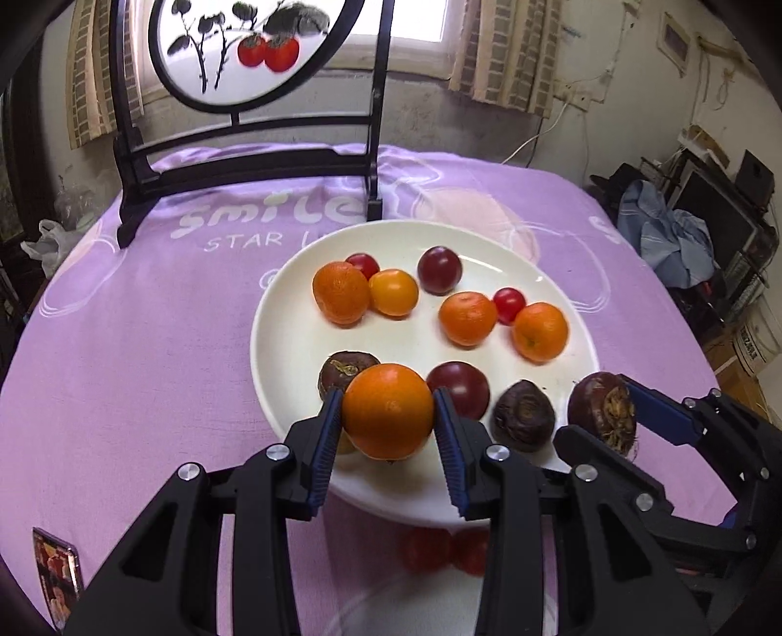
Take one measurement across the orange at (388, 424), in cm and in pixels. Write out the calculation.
Physical span ≈ 3.8 cm
Opposite edges: (388, 363), (388, 462)
Span in pixels = 462 - 363 = 99 px
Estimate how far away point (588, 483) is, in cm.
5.7
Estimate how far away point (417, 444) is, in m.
0.106
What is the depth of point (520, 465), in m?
0.069
